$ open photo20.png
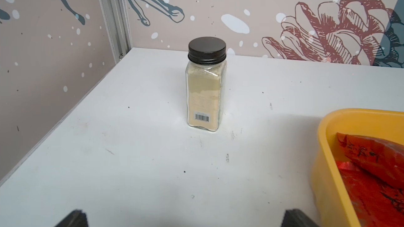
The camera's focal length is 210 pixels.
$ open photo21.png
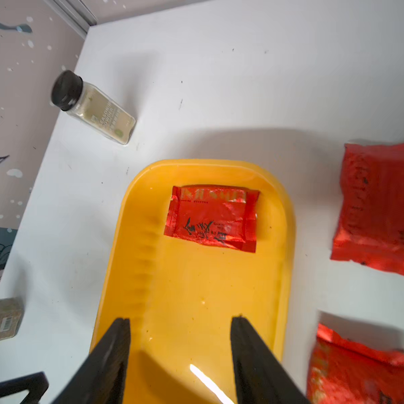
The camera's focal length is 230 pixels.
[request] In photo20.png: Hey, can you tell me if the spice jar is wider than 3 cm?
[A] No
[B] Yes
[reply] B
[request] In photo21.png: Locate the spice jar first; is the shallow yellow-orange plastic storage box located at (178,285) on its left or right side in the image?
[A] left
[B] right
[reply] B
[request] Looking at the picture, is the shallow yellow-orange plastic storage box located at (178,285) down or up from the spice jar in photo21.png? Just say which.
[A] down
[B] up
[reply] A
